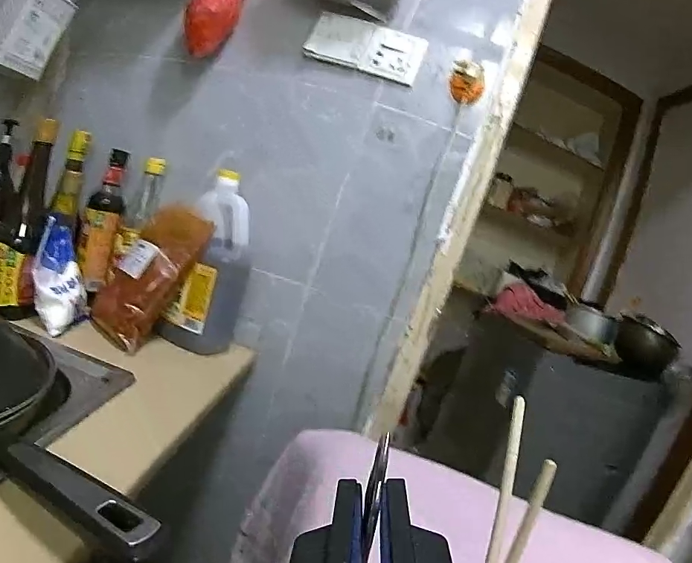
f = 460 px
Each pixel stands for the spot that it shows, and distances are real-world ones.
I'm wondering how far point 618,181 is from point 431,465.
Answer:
approximately 1.87 metres
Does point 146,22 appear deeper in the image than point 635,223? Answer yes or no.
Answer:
no
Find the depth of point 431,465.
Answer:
approximately 0.46 metres
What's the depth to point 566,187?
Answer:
approximately 1.96 metres
